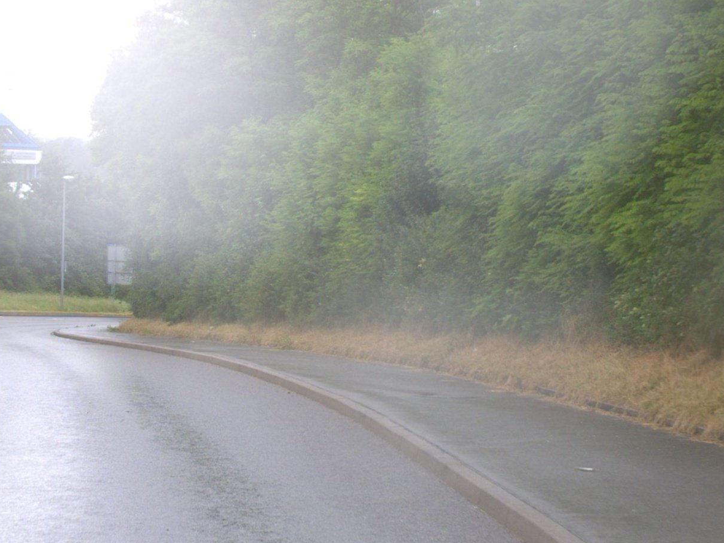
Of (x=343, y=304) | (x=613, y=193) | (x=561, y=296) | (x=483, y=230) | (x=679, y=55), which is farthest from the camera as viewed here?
(x=343, y=304)

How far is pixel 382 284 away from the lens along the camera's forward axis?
38506 millimetres

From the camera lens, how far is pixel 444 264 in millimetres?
32380

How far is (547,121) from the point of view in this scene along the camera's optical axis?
85.9ft

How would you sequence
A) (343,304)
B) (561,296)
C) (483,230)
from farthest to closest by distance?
(343,304) → (483,230) → (561,296)

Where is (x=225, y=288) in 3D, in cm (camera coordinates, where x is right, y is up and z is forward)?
(-367, -46, 5485)

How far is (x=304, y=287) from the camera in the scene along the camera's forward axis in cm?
4553

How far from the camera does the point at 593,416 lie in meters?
19.4

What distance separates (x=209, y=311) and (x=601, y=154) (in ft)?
111

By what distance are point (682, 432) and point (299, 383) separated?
10.0 m

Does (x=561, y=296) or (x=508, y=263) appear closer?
(x=561, y=296)

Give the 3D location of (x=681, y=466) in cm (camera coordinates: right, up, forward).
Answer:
(224, -136, 1445)

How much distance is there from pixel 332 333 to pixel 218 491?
89.1 feet

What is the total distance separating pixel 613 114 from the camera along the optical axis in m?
26.1

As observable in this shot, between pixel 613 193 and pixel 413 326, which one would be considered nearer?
pixel 613 193

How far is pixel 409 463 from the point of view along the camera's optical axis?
15.7 m

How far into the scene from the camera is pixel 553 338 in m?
26.8

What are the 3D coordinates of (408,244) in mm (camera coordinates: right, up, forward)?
(804, 458, 35376)

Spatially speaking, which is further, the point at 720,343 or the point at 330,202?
the point at 330,202

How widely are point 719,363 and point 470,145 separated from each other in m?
13.2

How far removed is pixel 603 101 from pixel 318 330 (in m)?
17.9

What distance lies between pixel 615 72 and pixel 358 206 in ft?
54.6

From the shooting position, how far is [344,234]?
138ft
